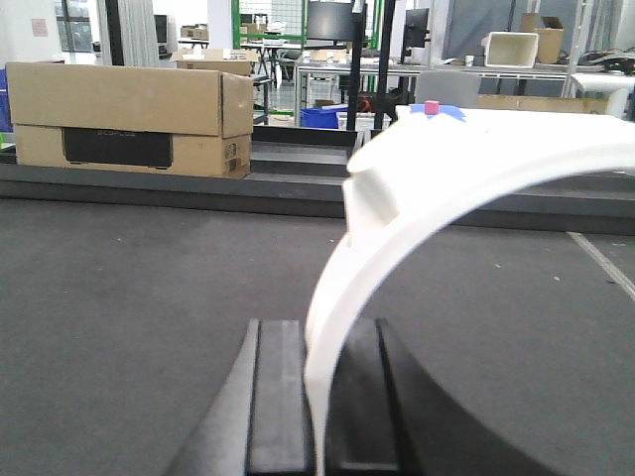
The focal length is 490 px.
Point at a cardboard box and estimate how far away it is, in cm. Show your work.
Pixel: (104, 118)
Opposite edges: (125, 171), (131, 68)
Apparent size = √((131 − 125)² + (171 − 68)²) = 103 px
Actual size ≈ 22.9 cm
Depth = focal length × actual size ÷ apparent size = 490 × 22.9 ÷ 103 = 108.9 cm
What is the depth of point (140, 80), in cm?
100.4
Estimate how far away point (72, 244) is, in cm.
91.3
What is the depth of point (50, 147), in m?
1.097
